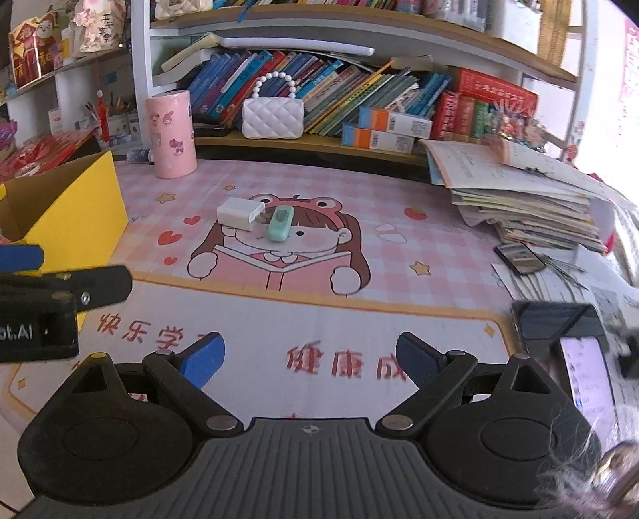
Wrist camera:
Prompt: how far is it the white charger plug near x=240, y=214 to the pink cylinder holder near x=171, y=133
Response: 24.8 cm

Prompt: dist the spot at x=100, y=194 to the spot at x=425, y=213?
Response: 47.0 cm

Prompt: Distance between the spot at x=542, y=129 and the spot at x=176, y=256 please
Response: 76.6 cm

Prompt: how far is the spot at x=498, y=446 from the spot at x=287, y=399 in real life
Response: 19.0 cm

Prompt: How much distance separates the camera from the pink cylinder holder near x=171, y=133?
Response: 45.6 cm

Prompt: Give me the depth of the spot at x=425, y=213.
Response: 44.7 cm

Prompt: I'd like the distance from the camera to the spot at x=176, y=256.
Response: 33.5 cm

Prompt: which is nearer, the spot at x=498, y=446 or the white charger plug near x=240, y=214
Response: the spot at x=498, y=446

